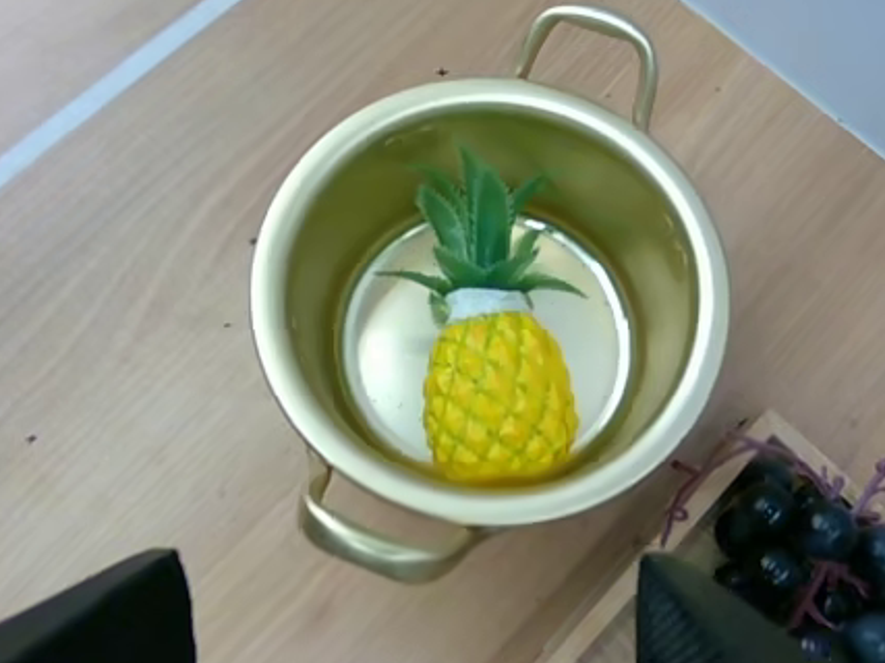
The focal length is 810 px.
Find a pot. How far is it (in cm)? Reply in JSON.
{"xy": [345, 336], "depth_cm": 33.4}
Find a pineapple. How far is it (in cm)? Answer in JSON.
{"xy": [502, 415], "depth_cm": 27.9}
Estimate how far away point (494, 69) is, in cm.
38.5
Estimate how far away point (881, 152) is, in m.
0.384
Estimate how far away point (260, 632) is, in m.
0.309
